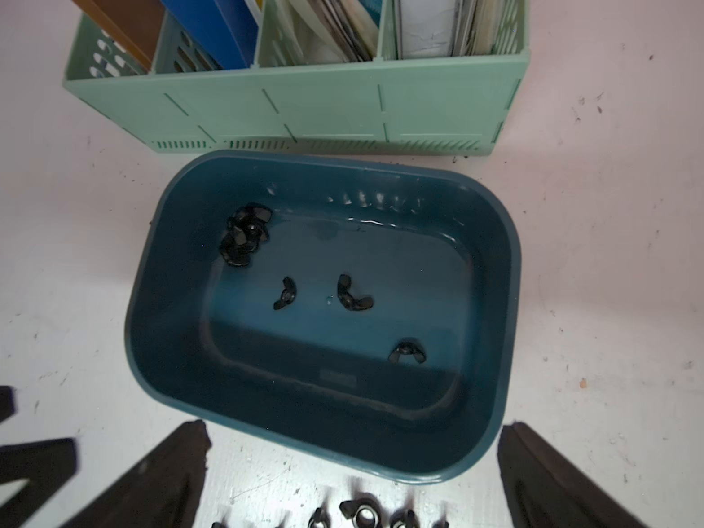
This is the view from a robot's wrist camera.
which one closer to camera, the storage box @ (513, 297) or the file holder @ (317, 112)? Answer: the storage box
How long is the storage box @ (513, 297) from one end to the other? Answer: 24.5 cm
